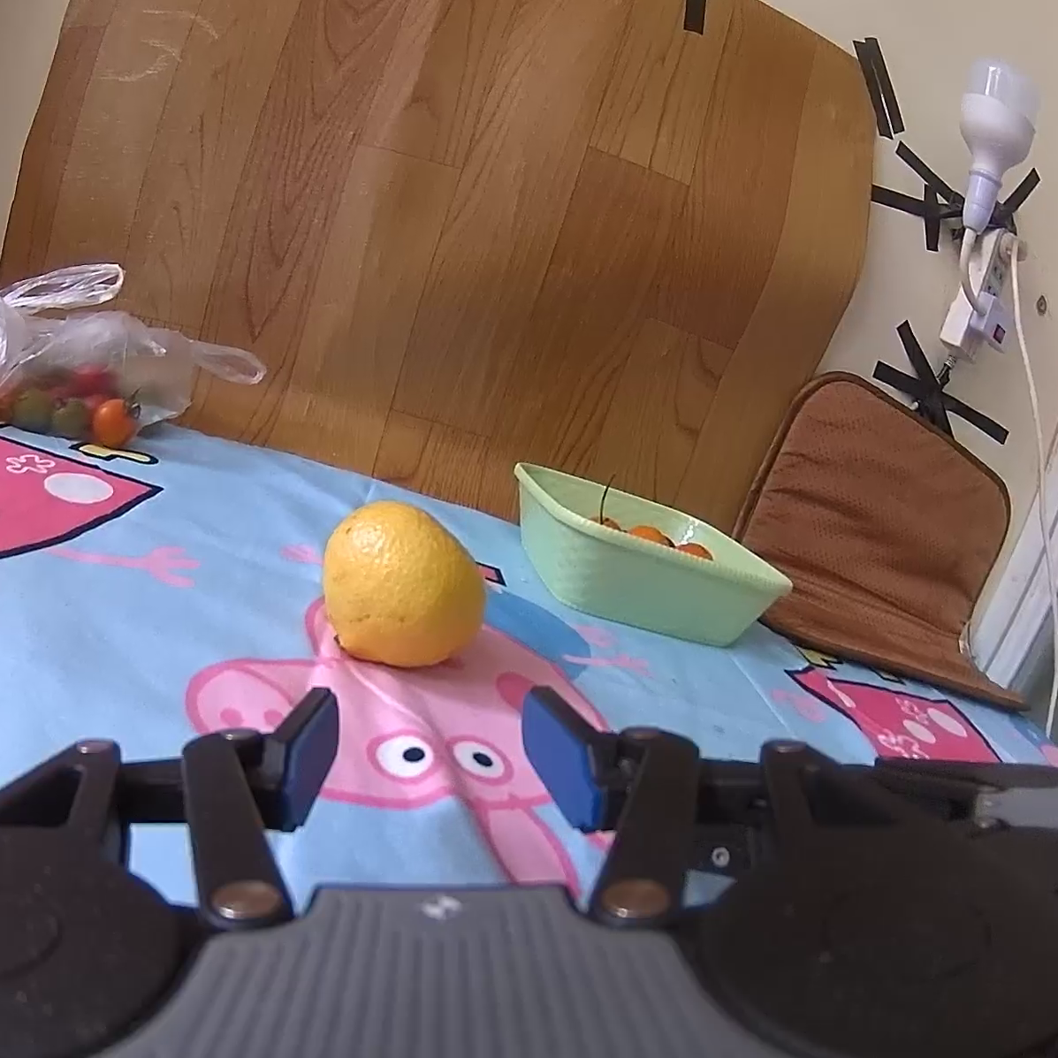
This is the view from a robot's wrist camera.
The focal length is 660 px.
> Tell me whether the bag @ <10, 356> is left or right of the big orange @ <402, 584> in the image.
left
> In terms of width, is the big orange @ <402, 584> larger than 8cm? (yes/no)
no
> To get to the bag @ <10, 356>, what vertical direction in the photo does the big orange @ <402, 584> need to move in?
up
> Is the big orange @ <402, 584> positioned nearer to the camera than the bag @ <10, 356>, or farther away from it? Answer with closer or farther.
closer
